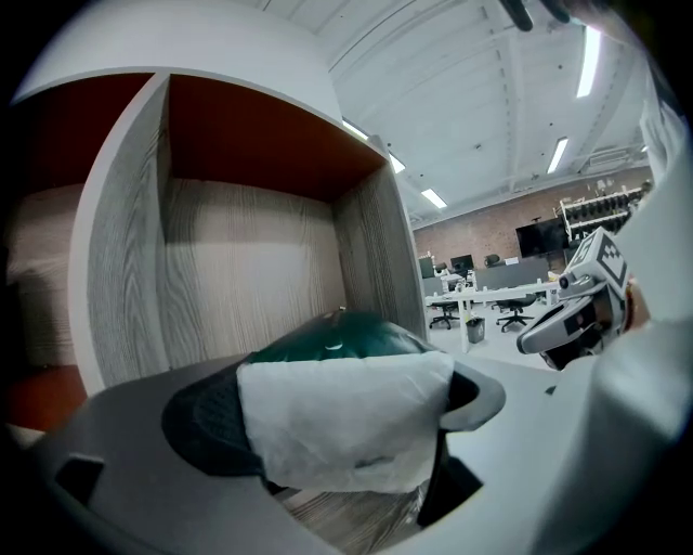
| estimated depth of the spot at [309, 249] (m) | 0.238 |
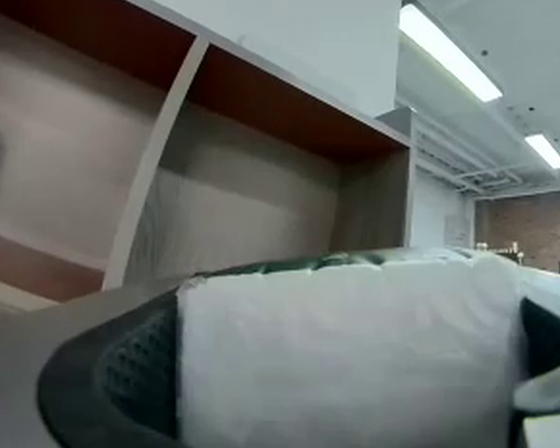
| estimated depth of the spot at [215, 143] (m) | 0.334 |
